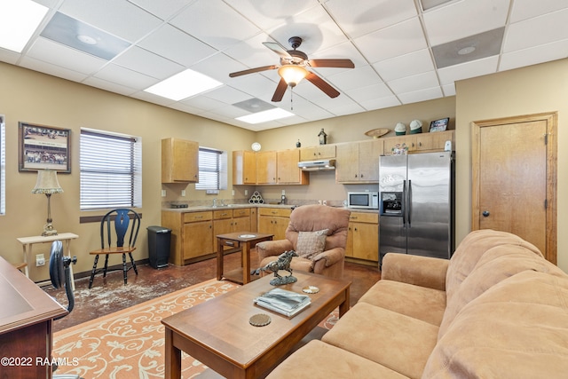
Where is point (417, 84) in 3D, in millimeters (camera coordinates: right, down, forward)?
(2005, -1572, 3900)

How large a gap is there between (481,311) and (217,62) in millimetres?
3421

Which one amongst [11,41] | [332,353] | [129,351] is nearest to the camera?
[332,353]

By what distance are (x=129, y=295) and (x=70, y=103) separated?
283cm

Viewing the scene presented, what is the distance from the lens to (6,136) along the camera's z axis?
3211mm

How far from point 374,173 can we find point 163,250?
392 centimetres

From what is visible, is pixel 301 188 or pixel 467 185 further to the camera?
pixel 301 188

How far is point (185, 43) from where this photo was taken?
279cm

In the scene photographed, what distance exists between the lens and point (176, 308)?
111 inches

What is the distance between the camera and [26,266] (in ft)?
9.87

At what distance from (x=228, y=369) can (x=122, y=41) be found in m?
3.20

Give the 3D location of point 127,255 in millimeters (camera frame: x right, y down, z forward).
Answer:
(-2663, 1117, 4418)

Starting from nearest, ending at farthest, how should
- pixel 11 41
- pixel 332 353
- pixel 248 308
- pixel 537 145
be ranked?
1. pixel 332 353
2. pixel 248 308
3. pixel 11 41
4. pixel 537 145

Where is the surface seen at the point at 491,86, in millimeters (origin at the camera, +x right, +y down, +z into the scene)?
(2816, -1399, 3531)

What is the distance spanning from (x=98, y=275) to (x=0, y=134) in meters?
2.20

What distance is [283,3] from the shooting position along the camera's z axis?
221cm

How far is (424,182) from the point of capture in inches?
151

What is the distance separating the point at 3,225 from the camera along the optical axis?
10.5 feet

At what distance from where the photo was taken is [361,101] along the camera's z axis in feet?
15.2

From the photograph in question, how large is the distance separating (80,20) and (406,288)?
3751 millimetres

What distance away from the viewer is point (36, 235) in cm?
344

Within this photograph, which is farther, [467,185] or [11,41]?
[467,185]

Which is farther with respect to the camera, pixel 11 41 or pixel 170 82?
pixel 170 82
